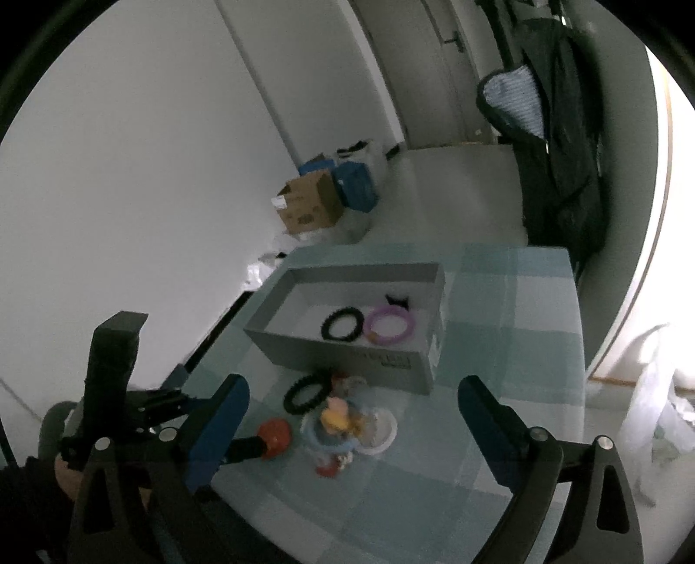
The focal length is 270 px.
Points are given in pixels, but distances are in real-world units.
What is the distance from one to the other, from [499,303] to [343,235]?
1.02 metres

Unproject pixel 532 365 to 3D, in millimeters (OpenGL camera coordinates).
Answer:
(148, -53, -183)

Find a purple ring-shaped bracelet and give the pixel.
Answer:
[390, 324]

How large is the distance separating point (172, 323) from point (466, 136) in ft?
8.26

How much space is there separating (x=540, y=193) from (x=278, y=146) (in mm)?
1263

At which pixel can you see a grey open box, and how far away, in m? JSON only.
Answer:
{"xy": [348, 352], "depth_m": 0.199}

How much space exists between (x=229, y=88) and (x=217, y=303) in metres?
1.04

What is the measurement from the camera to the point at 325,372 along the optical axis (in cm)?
24.4

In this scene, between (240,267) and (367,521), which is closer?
(367,521)

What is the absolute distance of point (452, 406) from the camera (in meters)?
0.19

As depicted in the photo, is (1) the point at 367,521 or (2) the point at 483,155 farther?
(2) the point at 483,155

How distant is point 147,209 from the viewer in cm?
74.9

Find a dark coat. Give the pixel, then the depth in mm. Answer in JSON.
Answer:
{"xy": [560, 152], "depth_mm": 272}

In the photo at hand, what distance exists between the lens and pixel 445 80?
5.151ft

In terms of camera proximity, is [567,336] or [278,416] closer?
[567,336]

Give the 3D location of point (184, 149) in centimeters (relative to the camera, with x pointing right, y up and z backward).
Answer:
(-69.7, 62.5, -80.6)

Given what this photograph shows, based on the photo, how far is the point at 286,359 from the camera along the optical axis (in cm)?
26.3

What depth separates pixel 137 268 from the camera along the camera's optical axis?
0.76 meters

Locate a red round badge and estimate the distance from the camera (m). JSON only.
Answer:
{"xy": [275, 436], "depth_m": 0.211}

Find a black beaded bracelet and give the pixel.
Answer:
[343, 326]

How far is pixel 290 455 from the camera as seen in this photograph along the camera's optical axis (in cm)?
20.3

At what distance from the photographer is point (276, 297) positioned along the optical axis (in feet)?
0.97

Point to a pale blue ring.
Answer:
[343, 430]
